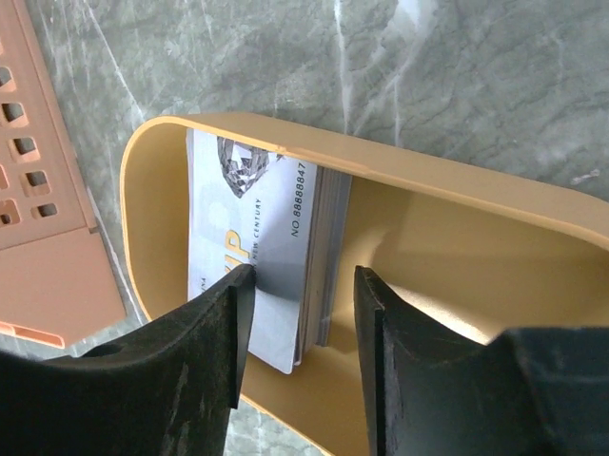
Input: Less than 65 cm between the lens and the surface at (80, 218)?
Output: yes
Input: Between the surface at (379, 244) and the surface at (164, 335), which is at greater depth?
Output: the surface at (379, 244)
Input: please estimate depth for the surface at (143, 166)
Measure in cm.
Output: 16.5 cm
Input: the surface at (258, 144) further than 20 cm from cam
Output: no
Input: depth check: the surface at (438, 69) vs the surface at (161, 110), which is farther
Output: the surface at (161, 110)
